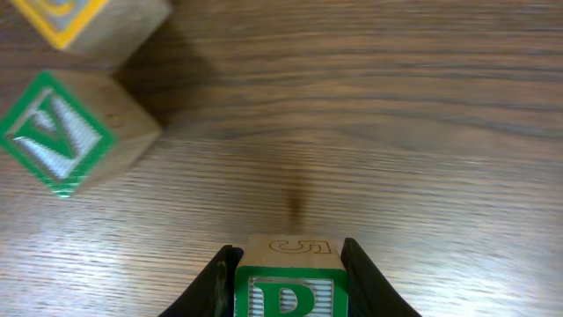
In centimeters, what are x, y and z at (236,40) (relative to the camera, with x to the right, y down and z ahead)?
(-1.8, -4.5, 11.0)

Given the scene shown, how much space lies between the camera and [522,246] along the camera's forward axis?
11.8 cm

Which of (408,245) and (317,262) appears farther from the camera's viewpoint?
(408,245)

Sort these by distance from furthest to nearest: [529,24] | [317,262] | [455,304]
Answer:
[455,304] → [529,24] → [317,262]

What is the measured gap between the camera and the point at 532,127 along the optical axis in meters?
0.11

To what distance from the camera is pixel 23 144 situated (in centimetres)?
9.0

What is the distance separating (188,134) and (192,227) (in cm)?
4.1

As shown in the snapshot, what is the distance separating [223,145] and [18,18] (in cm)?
9.6

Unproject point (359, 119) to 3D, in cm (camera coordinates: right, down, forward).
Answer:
(3.0, -1.6, 11.2)

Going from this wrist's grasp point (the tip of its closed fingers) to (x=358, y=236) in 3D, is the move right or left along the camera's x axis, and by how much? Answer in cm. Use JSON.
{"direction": "right", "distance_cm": 3.4}

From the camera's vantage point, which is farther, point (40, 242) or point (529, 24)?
point (40, 242)

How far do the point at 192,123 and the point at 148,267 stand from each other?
70 mm

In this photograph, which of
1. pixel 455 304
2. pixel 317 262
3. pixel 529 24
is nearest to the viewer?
pixel 317 262

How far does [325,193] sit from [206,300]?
0.227 ft

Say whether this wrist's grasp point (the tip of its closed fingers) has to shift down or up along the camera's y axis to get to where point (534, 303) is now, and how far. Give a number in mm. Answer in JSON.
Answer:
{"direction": "down", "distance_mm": 28}

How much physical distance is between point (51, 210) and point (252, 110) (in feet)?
0.34

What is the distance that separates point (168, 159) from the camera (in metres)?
0.12

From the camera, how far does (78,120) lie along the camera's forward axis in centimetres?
8.7

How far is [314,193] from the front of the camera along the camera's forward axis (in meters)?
0.12

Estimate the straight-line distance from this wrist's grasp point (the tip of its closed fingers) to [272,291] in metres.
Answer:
0.02

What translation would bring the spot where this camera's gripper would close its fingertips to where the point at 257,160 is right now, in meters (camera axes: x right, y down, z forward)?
(-0.009, -0.033, 0.023)

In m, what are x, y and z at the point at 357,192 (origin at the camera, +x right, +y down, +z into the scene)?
(0.031, 0.014, 0.118)

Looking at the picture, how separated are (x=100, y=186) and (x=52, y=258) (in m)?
0.05

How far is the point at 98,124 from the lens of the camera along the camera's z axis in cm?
8.7

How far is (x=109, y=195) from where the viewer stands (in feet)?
0.41

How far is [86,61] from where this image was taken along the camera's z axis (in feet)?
0.38

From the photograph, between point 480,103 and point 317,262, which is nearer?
point 317,262
